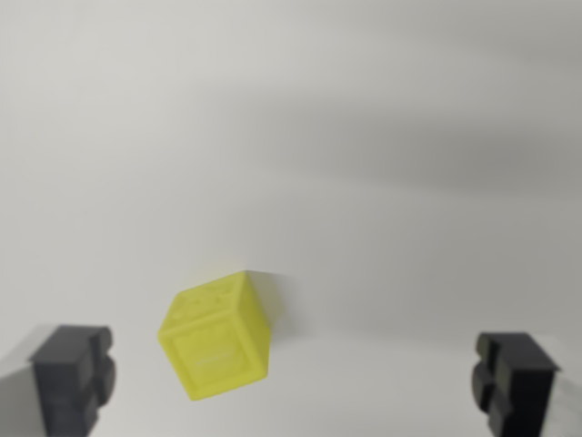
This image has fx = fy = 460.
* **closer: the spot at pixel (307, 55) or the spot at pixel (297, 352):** the spot at pixel (307, 55)
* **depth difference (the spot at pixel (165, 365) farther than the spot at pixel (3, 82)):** 3 inches
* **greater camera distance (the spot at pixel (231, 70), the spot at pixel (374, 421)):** the spot at pixel (374, 421)
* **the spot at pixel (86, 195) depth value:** 12 inches
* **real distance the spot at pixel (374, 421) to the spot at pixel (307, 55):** 11 inches
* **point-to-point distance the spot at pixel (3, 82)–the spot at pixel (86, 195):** 3 inches
